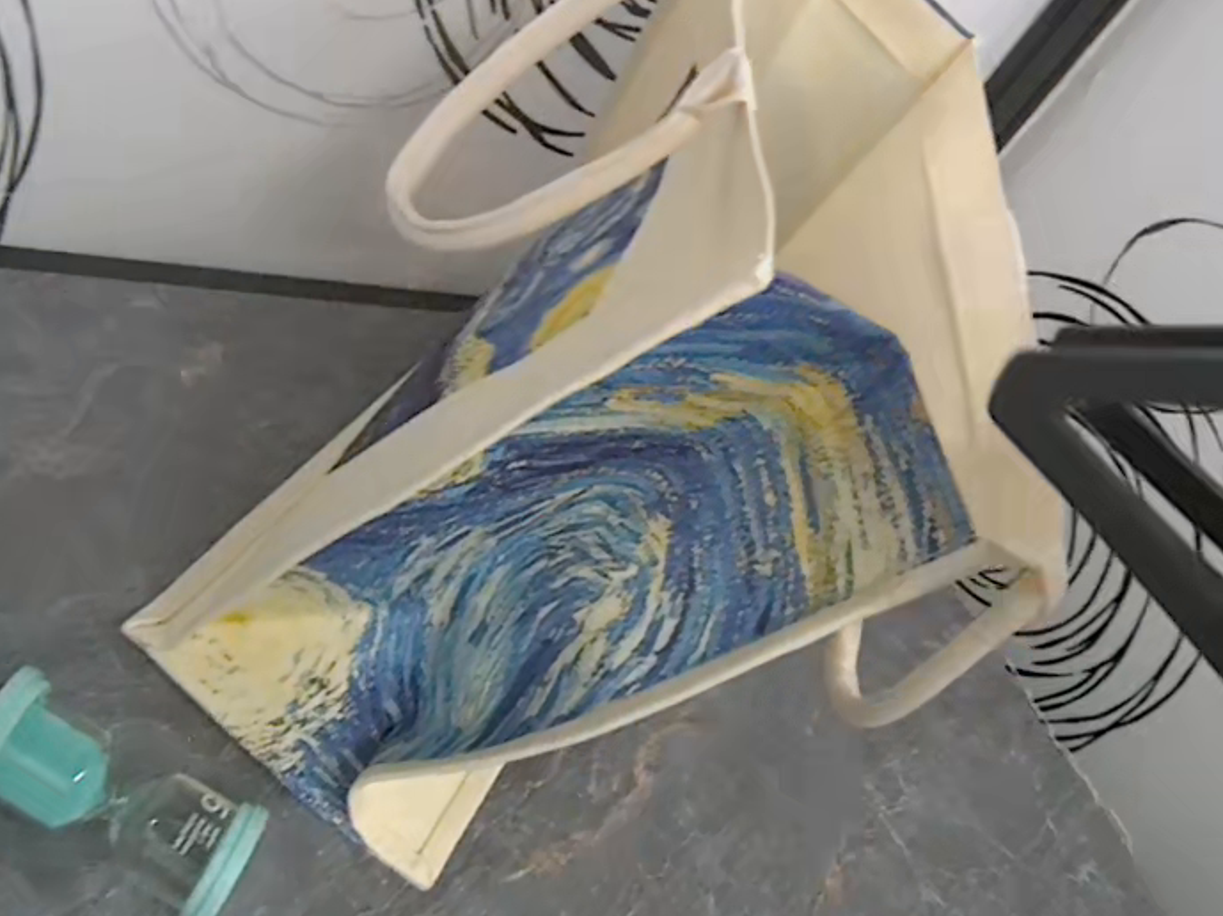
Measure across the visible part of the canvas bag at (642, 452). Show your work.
Real size ≈ 40.0 cm
Endpoints: (297, 791), (986, 117)
Size in pixels = √((986 - 297)² + (791 - 117)²) = 964 px
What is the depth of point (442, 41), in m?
0.652
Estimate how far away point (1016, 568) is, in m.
0.391
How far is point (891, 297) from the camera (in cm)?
53.1
